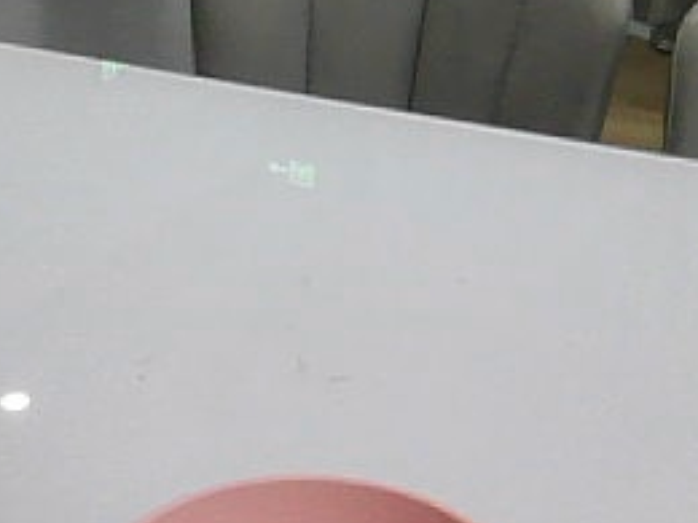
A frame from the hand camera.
* **farther target (the spot at pixel 33,296, the spot at pixel 347,427):** spot at pixel 33,296
* **the spot at pixel 167,116 camera depth (cm):** 94.7
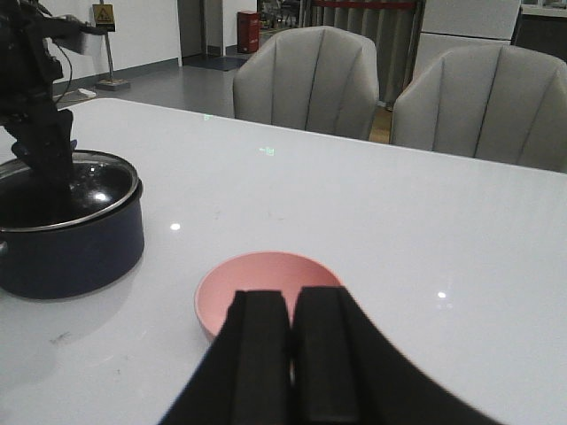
* **farther target (the spot at pixel 454,202, the spot at pixel 236,271):** spot at pixel 454,202
* **the bowl at 267,270 camera depth (cm):** 44.2
